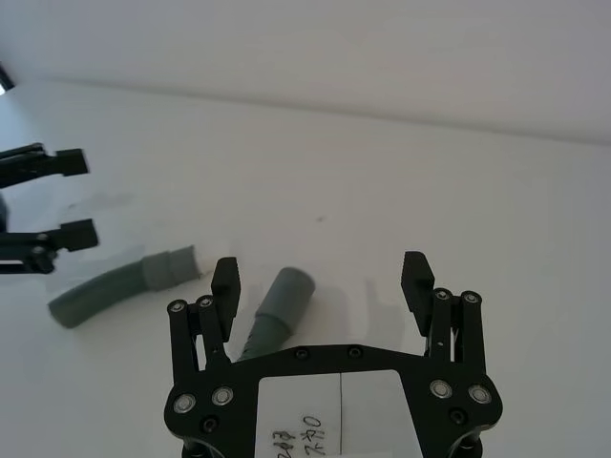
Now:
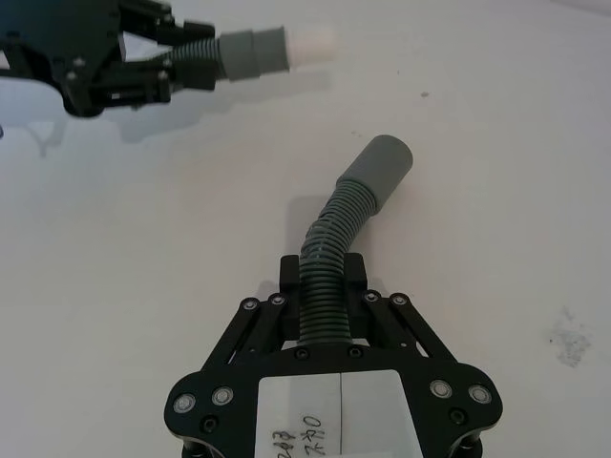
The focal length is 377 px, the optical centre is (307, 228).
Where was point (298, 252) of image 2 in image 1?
hidden
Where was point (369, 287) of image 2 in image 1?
hidden
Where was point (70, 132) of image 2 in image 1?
out of view
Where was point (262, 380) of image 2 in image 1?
on the gripper
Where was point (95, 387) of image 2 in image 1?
out of view
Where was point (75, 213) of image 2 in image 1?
out of view
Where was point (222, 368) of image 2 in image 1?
on the gripper
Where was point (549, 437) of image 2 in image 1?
out of view
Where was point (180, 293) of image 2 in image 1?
out of view
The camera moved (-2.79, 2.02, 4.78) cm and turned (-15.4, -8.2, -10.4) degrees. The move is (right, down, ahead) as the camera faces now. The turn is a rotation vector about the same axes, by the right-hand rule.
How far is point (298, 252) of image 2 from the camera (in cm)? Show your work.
Match in image 1: hidden, so can't triangulate
Depth by eye ≈ 19.1 cm
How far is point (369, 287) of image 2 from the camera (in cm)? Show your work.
Match in image 1: hidden, so can't triangulate
Depth by eye ≈ 17.9 cm
